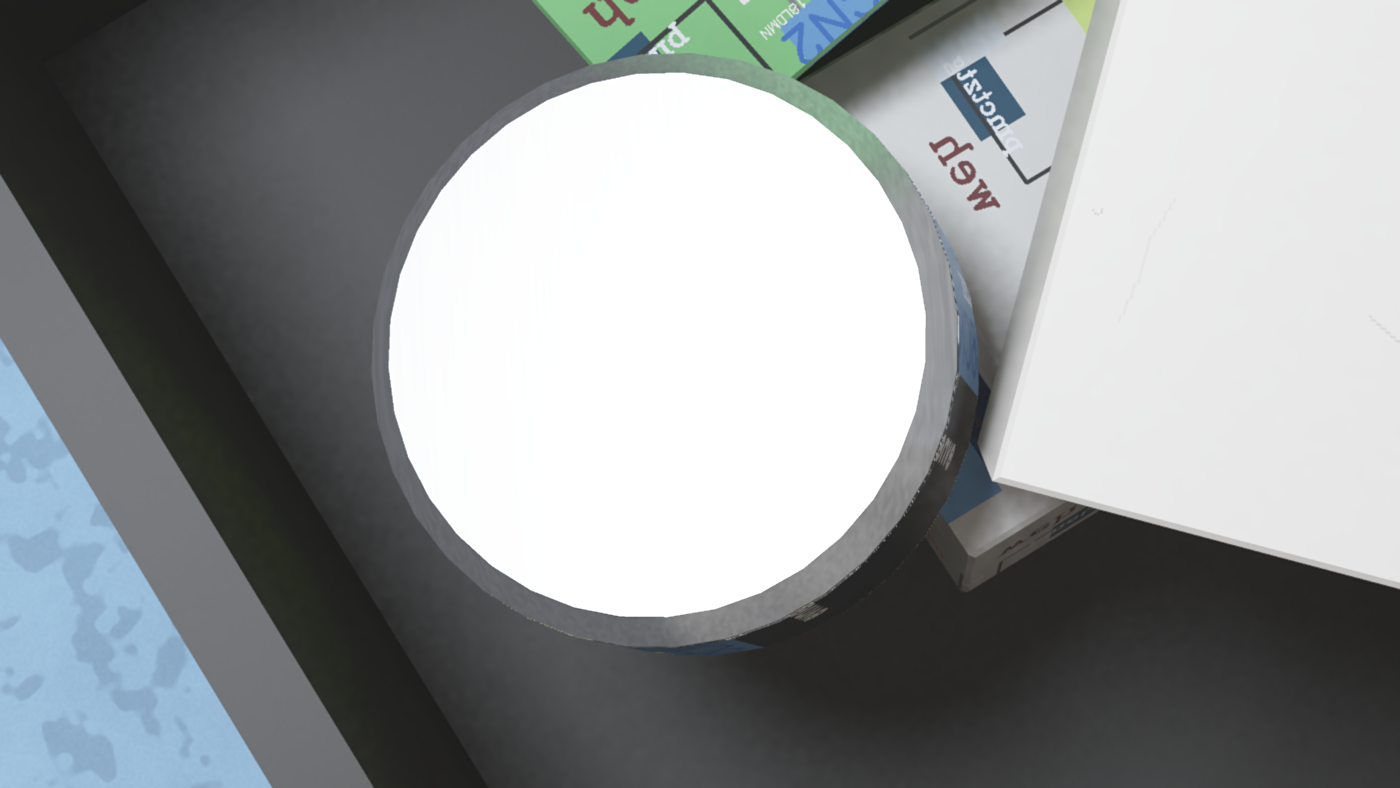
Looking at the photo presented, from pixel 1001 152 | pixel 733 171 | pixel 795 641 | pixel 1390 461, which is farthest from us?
pixel 795 641

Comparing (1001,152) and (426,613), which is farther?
(426,613)

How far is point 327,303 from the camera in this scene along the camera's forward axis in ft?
1.752

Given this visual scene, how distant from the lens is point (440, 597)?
52.7 cm

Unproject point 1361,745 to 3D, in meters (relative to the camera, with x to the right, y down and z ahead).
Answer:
(0.128, 0.068, 0.523)

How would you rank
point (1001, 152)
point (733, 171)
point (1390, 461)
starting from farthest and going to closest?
point (1001, 152)
point (733, 171)
point (1390, 461)

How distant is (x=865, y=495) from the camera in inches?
14.54

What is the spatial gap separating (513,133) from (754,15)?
47 millimetres

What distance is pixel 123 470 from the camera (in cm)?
36.2

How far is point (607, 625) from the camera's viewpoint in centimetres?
37.6

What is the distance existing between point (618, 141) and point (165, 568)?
0.285ft

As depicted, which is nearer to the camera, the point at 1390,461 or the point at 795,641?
the point at 1390,461

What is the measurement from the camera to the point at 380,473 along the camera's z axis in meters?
0.530

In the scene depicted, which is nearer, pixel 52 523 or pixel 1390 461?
pixel 1390 461

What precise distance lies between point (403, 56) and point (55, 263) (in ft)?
0.598

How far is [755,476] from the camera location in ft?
1.224

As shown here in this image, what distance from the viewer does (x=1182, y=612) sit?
0.527 m

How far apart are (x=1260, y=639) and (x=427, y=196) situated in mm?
214

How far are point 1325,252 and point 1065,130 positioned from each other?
0.074m

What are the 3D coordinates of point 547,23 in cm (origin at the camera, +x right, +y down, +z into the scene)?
(-3.0, -7.4, 54.1)

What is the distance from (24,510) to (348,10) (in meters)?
0.118

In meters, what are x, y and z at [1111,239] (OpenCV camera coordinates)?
(0.051, -0.019, 0.339)

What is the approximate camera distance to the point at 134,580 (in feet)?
1.740
